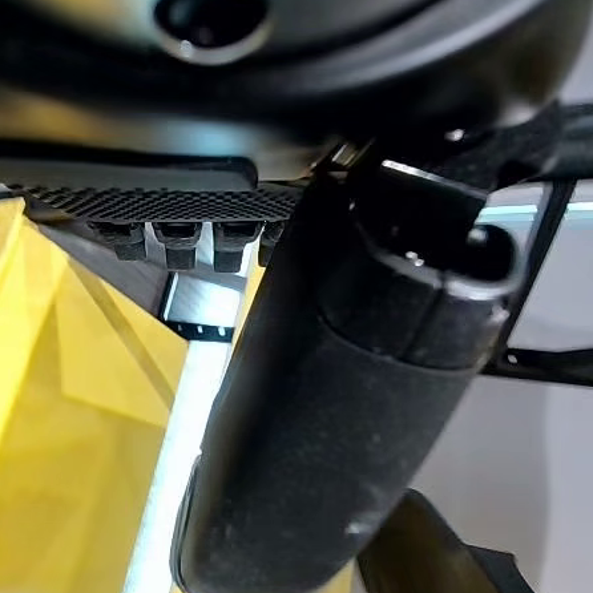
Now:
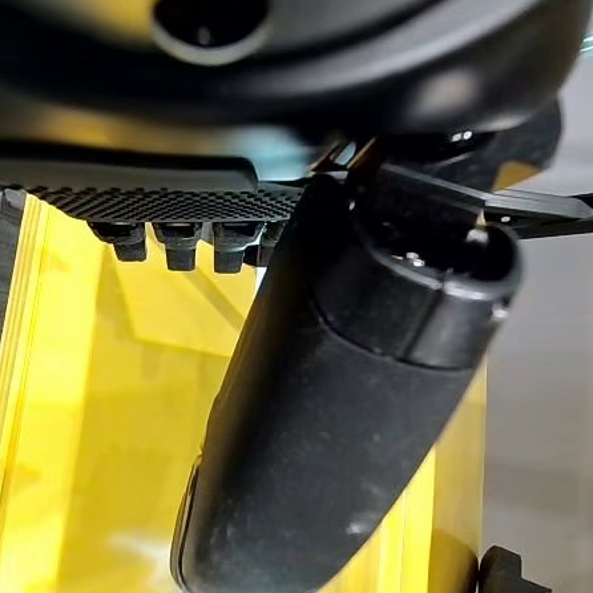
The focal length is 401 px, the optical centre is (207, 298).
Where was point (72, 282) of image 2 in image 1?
[13, 329]
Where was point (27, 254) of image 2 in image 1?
out of view
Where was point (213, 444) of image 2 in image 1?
on the gripper
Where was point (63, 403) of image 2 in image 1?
out of view
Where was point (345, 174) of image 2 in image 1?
on the gripper
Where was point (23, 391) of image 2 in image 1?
out of view
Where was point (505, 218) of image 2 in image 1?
hidden
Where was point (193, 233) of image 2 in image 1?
on the gripper
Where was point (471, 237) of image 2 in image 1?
on the gripper
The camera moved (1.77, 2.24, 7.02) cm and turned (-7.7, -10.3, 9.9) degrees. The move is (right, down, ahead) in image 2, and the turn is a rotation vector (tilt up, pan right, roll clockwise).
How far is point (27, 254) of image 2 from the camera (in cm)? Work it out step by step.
Match in image 1: out of view, so can't triangulate
Estimated depth ≈ 52.5 cm
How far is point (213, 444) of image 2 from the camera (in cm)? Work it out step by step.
Match in image 1: it moves with the camera, so can't triangulate
Estimated depth ≈ 10.7 cm
